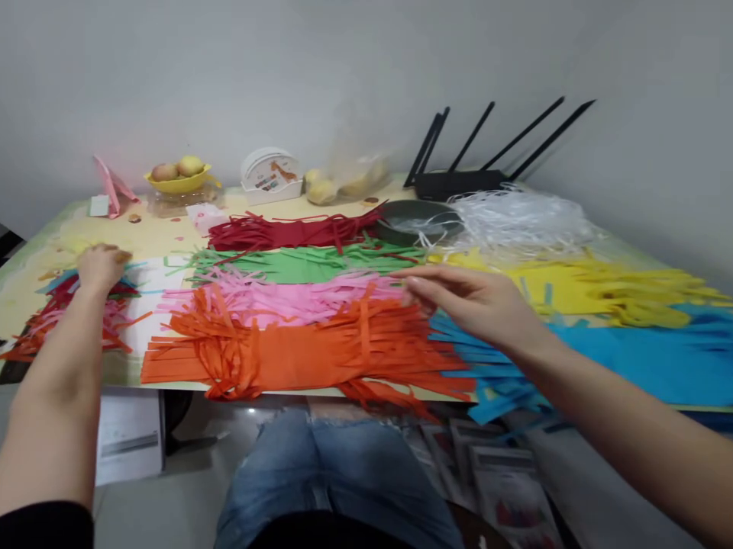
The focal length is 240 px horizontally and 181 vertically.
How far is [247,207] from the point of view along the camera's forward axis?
67.6 cm

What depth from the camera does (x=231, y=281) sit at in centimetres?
41.9

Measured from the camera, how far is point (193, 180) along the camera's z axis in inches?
21.74

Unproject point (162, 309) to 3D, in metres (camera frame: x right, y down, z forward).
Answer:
(-0.362, 0.094, 0.364)

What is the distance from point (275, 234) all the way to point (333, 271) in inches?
7.80

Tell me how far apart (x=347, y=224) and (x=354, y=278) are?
0.23 meters

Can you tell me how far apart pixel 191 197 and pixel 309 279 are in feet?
1.85

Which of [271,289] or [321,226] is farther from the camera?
[321,226]

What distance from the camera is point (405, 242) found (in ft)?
2.09

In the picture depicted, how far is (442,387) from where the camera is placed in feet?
1.43

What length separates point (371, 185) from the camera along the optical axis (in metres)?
0.77

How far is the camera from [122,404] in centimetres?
41.6

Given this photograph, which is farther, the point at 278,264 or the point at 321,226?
the point at 321,226

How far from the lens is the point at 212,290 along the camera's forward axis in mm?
386

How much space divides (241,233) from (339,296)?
1.010ft

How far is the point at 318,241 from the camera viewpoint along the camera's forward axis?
59.8cm

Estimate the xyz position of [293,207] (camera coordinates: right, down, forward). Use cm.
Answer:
(-18.9, -26.4, 71.4)

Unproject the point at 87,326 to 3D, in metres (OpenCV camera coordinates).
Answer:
(-0.333, 0.094, 0.195)

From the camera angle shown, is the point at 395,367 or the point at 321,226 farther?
the point at 321,226

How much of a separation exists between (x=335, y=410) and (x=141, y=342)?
15.84 inches

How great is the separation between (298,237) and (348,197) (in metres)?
0.23
